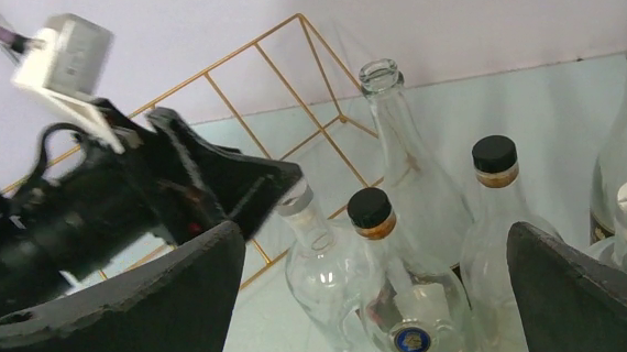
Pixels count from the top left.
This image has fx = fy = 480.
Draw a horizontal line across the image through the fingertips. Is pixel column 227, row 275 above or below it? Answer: below
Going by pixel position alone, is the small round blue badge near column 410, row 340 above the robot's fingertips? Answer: no
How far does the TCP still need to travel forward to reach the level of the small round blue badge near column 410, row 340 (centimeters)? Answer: approximately 4.9 cm
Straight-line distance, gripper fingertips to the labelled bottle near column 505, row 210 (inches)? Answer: approximately 8.3 in
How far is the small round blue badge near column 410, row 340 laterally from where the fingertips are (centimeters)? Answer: 2.8 cm to the right
